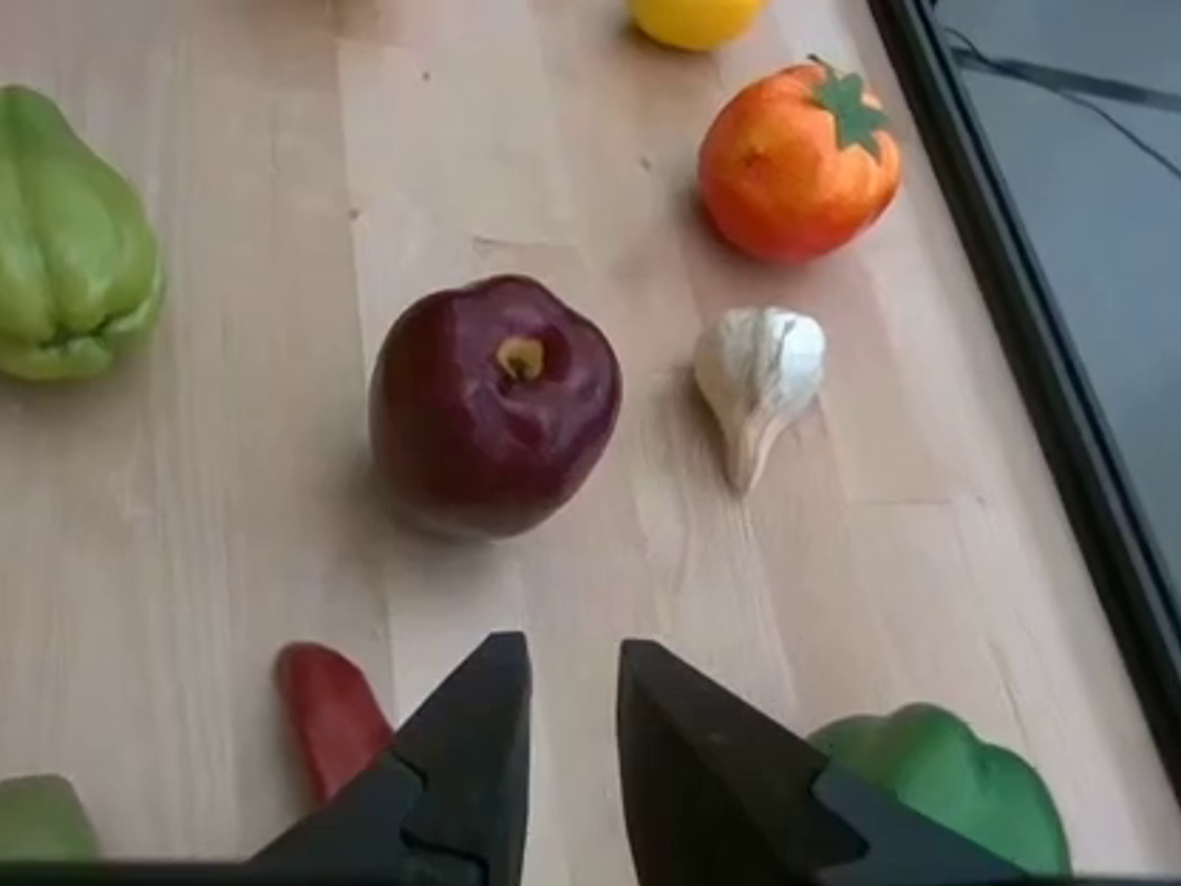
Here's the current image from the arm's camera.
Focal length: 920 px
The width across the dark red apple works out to 6.7 cm.
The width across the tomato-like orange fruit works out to 7.8 cm.
